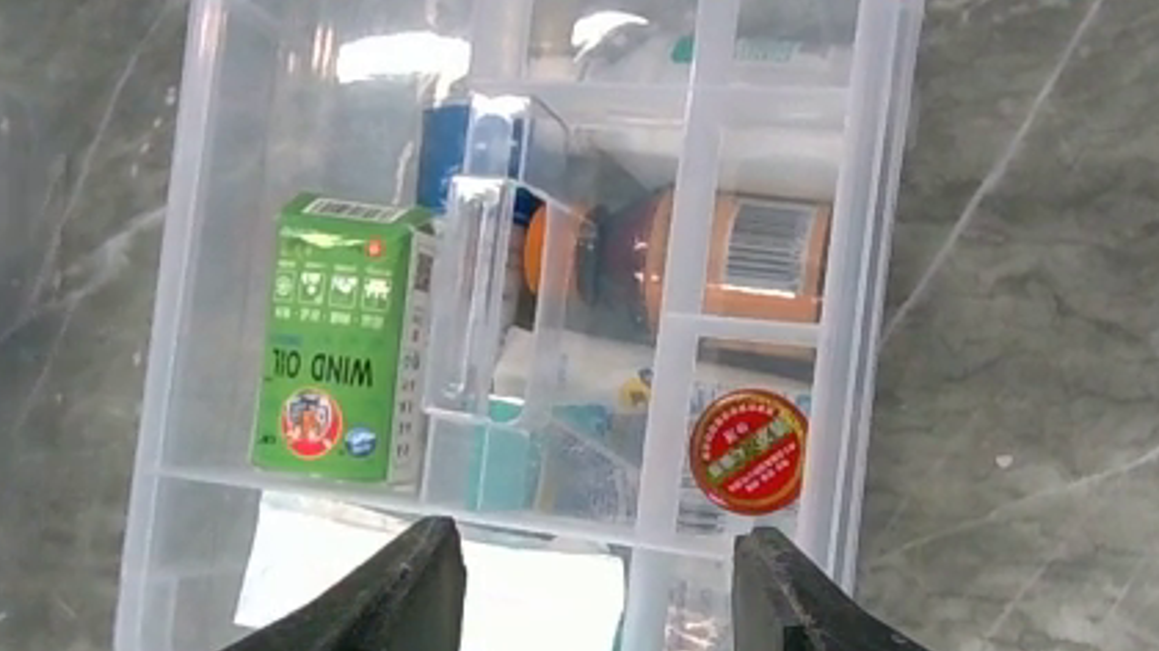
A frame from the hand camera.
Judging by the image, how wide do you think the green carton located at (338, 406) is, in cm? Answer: 3.4 centimetres
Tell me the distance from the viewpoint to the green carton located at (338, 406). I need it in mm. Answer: 233 millimetres
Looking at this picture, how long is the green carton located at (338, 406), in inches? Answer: 2.4 inches
